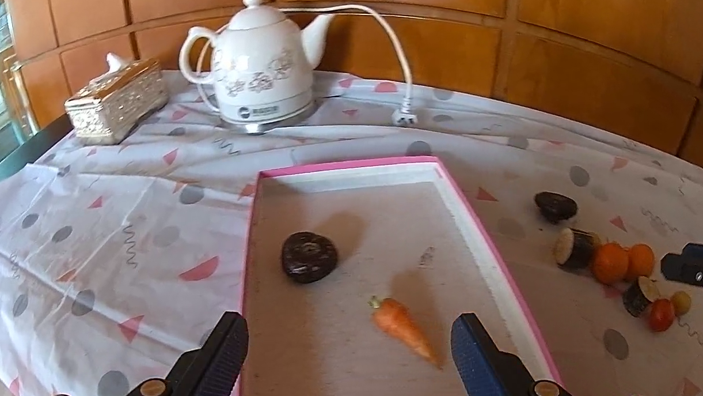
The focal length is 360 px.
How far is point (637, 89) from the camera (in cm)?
40.6
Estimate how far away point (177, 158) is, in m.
0.435
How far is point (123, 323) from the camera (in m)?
0.241
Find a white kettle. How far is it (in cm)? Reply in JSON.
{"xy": [263, 61], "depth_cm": 42.3}
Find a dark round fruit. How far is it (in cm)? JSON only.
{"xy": [308, 253], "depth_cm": 26.8}
